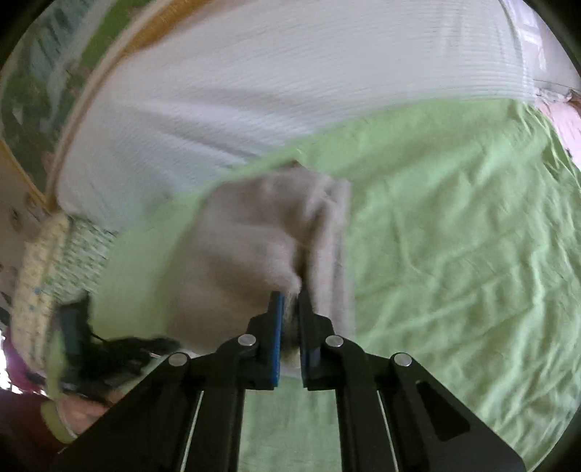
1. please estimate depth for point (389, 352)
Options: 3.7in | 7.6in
7.6in
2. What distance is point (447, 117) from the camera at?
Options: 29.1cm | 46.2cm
29.1cm
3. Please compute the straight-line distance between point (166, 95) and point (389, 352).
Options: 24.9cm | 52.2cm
52.2cm
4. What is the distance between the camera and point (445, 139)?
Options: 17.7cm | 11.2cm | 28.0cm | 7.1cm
28.0cm
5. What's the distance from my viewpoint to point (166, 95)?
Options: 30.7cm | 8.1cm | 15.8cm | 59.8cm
30.7cm
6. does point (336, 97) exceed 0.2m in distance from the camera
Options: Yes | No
Yes
